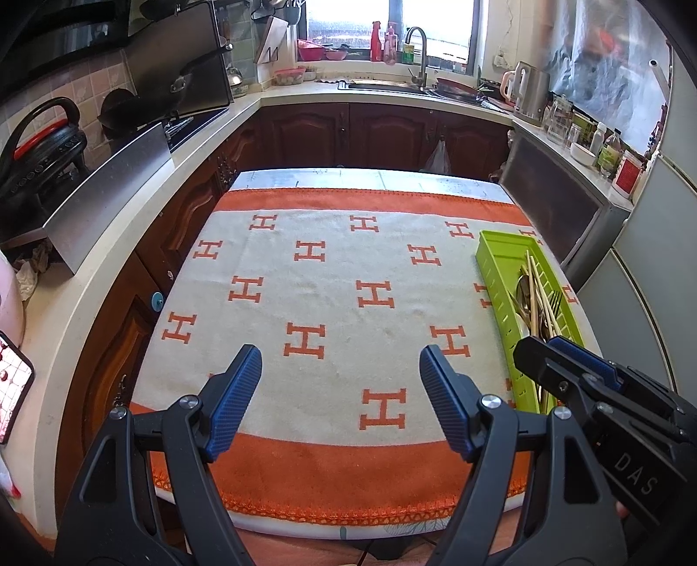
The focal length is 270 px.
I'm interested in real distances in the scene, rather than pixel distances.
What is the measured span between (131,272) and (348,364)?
0.367 metres

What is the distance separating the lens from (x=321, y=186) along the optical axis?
0.540 m

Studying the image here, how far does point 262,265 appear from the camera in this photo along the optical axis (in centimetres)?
38.1

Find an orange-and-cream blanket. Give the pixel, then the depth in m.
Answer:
[331, 279], 0.366 m

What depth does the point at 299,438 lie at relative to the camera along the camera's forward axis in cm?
22.6

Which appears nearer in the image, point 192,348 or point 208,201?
point 192,348

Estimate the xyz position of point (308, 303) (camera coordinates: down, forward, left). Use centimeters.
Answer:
(3.8, 33.9, 4.3)

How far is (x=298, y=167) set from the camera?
107.8 cm

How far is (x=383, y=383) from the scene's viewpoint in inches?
10.59

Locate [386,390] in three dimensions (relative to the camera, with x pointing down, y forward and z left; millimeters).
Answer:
(125, 263, -48)

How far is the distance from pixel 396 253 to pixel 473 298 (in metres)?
0.135

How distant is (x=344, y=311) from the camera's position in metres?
0.332

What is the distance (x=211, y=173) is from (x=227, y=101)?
0.430 m

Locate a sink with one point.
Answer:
(388,87)

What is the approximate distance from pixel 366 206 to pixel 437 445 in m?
0.405

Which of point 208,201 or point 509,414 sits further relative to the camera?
point 208,201

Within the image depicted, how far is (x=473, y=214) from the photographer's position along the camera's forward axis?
1.590 ft

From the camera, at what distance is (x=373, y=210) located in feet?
1.559

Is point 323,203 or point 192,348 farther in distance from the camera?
point 323,203
